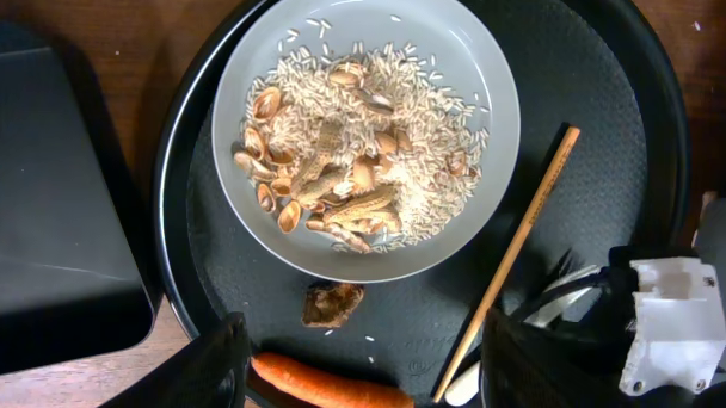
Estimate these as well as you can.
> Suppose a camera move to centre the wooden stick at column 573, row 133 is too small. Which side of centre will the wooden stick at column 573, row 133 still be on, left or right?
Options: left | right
right
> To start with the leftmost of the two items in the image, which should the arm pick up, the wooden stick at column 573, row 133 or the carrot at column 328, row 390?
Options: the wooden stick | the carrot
the carrot
